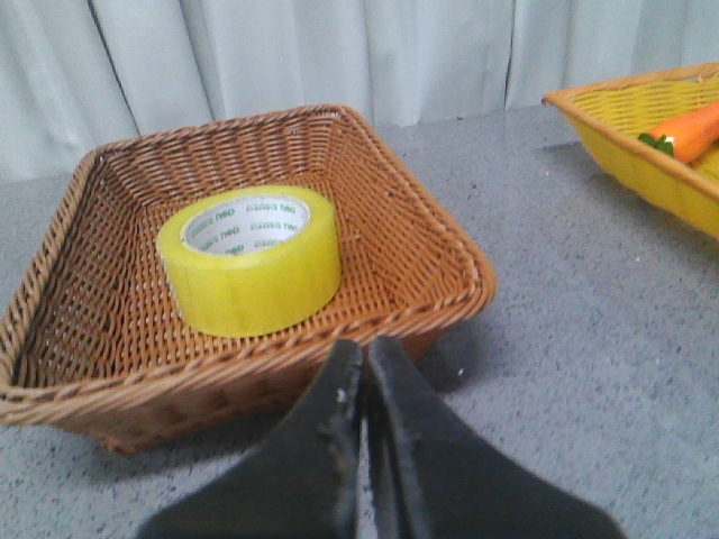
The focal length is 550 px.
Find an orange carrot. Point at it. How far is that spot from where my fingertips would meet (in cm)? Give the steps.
Where the fingertips would meet: at (358, 404), depth ≈ 11.6 cm
Orange carrot: at (690, 131), depth ≈ 45.5 cm
Ahead = object depth − fingertip depth = 45.5 − 11.6 = 33.9 cm
Right of the fingertips ≈ 26.9 cm
Down from the fingertips ≈ -12.7 cm
Distance = √(ahead² + right² + down²) = √(33.9² + 26.9² + (-12.7)²) = 45.1 cm
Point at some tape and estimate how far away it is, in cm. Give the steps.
Pixel: (251, 255)
Opposite edges: (169, 278), (337, 244)
Span in pixels = √((337 − 169)² + (278 − 244)²) = 171 px
Physical span ≈ 10.1 cm
Depth = focal length × physical span / span in pixels = 550 × 10.1 / 171 = 32.5 cm
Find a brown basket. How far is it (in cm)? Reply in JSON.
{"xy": [101, 362], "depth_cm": 31.8}
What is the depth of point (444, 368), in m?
0.314
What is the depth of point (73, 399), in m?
0.226
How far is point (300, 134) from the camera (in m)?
0.526
